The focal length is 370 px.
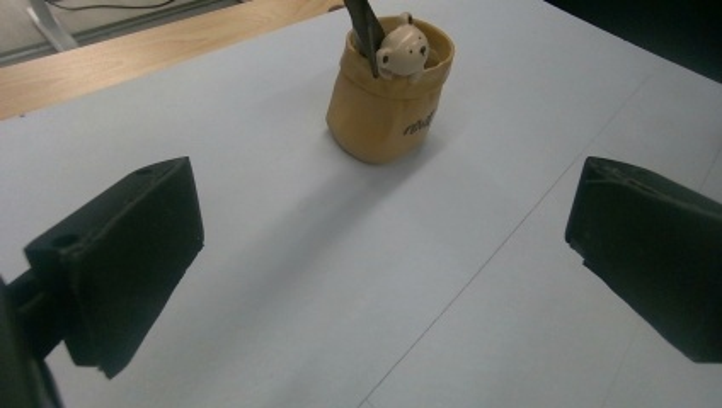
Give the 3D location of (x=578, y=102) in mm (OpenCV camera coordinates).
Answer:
(220, -103, 372)

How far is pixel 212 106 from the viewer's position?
0.966ft

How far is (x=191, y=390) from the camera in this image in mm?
174

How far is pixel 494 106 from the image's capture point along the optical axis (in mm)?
349

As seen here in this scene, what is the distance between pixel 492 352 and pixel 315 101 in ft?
0.763

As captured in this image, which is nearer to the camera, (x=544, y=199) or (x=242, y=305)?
(x=242, y=305)

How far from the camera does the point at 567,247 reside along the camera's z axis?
259 millimetres

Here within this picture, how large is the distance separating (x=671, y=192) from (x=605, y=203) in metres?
0.011

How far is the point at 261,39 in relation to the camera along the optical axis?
1.182ft

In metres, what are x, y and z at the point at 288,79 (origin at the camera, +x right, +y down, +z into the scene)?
(-0.065, -0.112, 0.330)

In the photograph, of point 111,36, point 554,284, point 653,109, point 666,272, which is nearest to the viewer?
point 666,272

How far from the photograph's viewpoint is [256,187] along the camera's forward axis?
0.825ft

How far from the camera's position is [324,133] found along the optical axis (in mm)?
293

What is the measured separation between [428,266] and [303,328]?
0.086m

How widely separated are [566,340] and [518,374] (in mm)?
40

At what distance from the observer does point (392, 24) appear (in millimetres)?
265

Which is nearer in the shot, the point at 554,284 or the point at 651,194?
the point at 651,194

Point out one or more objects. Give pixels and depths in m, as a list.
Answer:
- dark handle [365,29]: 0.201 m
- squat tan cup [387,106]: 0.238 m
- cream bear figurine [402,53]: 0.203 m
